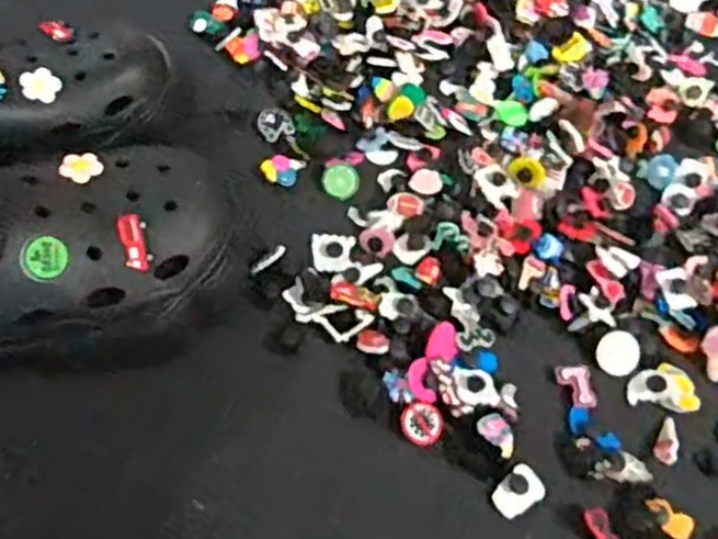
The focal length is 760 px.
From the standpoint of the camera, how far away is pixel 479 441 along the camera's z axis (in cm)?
46.4

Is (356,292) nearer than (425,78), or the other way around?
(356,292)

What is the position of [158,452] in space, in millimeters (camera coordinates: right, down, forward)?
(-124, 111, 470)

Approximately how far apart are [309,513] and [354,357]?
95mm

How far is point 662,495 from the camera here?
1.528 feet

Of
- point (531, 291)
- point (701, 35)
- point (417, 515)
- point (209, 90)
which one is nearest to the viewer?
point (417, 515)

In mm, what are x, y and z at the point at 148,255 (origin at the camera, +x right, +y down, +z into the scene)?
(-122, -9, 432)

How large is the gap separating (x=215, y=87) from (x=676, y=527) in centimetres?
42.3

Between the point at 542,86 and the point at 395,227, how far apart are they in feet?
0.567

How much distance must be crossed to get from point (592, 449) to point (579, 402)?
0.094 feet

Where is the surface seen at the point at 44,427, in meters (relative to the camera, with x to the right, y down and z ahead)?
(-0.188, 0.093, 0.452)

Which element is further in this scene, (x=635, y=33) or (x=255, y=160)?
(x=635, y=33)

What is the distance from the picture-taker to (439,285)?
1.675ft

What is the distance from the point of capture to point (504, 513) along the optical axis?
0.456 metres

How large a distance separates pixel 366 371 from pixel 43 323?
0.642 ft

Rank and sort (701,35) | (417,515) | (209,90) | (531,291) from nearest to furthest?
(417,515) < (531,291) < (209,90) < (701,35)

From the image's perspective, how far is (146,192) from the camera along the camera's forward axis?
0.446 metres

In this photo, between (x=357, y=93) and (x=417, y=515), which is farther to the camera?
(x=357, y=93)

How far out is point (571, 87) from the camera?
0.577 metres

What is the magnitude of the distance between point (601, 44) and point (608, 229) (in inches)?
6.46

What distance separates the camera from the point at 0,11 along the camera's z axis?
60.1 cm

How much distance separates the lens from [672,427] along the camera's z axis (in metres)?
0.482

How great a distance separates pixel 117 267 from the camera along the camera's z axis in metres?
0.431
